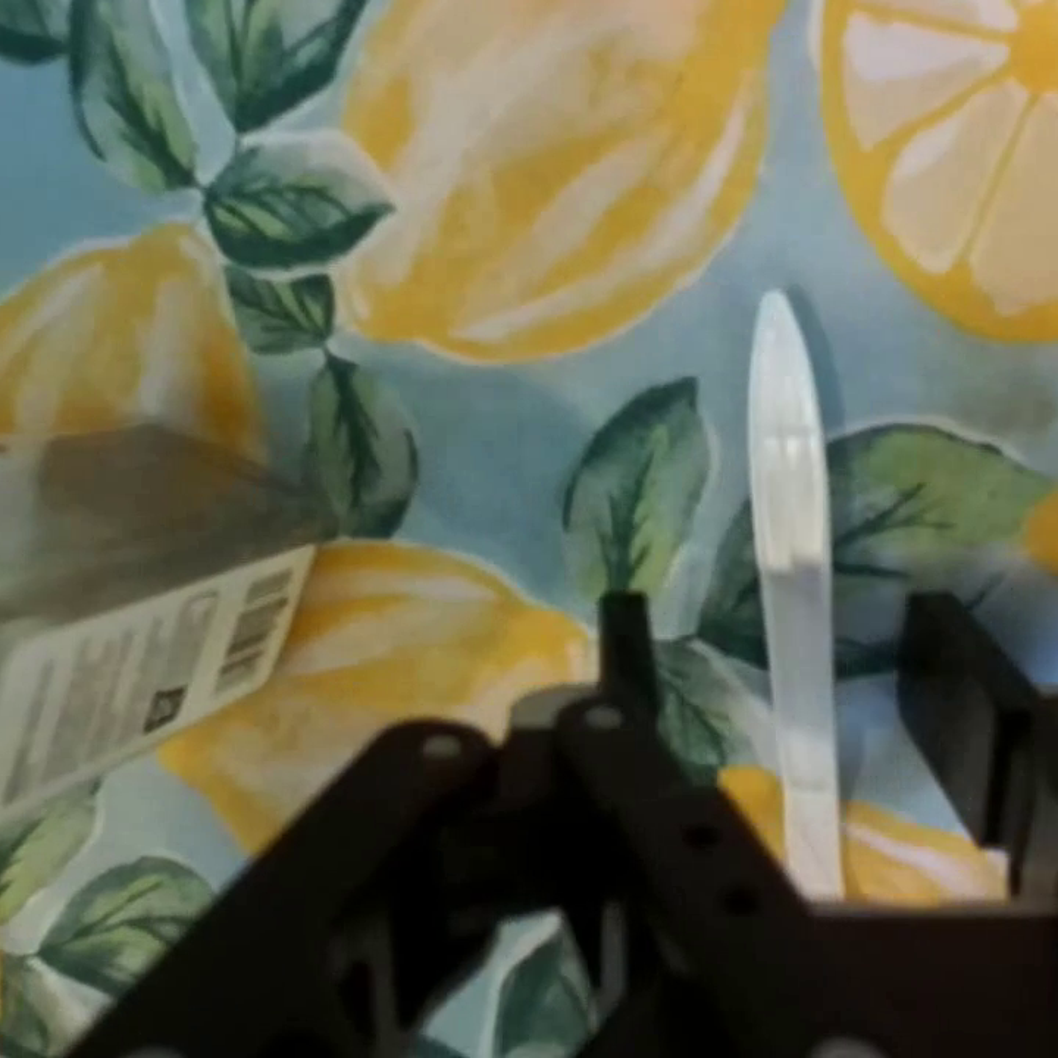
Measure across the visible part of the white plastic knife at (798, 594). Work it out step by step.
True size ≈ 1.1 cm
Edge pixels: (760, 597), (832, 593)
Size in the image = √((832 - 760)² + (597 - 593)²) = 72 px
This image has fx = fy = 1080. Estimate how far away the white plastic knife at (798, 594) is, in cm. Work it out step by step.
Depth = focal length × true size / size in the image = 1080 × 1.1 / 72 = 16.5 cm
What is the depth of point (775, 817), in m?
0.178
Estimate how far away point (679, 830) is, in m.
0.097
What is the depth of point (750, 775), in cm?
17.8
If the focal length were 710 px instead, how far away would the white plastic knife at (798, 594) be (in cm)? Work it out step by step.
Depth = focal length × true size / size in the image = 710 × 1.1 / 72 = 10.8 cm
